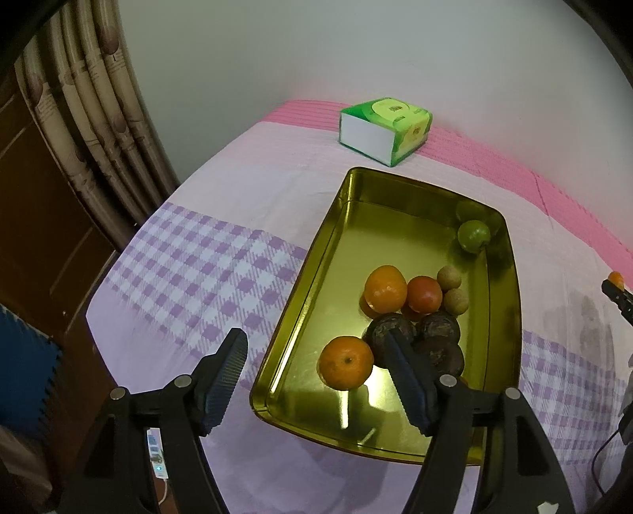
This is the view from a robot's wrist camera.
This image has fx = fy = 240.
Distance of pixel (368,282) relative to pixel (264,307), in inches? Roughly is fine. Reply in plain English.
Taking depth into account, pixel (264,307) and pixel (368,282) are 3 in apart.
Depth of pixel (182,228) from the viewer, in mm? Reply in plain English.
Pixel (182,228) sits 256 mm from the camera.
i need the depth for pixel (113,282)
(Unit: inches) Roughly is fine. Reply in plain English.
Pixel (113,282) appears at a camera distance of 9 in.
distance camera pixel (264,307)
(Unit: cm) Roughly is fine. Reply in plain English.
The camera sees pixel (264,307) at a depth of 20 cm.
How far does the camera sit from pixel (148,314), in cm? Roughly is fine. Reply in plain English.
Relative to the camera, pixel (148,314) sits at a depth of 20 cm.
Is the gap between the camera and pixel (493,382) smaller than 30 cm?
yep
